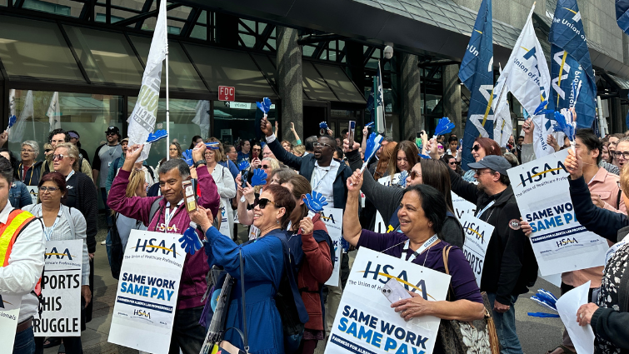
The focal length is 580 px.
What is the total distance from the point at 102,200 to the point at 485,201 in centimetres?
824

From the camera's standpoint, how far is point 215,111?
14371mm

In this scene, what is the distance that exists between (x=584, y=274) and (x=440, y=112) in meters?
19.3

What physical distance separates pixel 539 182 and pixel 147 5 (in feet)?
36.3

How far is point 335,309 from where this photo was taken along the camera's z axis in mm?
6244

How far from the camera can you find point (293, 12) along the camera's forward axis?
12.6 meters

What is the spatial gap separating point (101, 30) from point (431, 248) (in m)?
11.2

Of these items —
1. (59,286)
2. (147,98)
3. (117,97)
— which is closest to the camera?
(59,286)

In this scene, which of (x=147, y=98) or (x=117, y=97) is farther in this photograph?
(x=117, y=97)

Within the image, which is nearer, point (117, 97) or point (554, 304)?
point (554, 304)

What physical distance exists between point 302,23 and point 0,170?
10.8 metres

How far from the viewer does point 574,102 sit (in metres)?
8.77

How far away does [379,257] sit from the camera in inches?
129

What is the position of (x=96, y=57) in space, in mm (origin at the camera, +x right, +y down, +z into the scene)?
(-4568, -2510, 11917)

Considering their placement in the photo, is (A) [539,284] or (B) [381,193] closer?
(B) [381,193]

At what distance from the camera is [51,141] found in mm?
7872

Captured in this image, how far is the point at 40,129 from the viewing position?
10.8 metres

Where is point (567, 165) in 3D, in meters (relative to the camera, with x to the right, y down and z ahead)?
(1.48, -0.07, 3.46)

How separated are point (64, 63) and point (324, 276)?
958cm

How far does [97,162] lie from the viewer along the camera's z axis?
10.7 meters

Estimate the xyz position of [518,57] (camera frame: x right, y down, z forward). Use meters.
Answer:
(3.01, -1.76, 8.63)

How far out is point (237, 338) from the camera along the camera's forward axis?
323 cm

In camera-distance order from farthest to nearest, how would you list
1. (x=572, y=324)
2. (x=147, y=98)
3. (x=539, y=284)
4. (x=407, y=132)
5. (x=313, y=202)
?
1. (x=407, y=132)
2. (x=539, y=284)
3. (x=147, y=98)
4. (x=313, y=202)
5. (x=572, y=324)
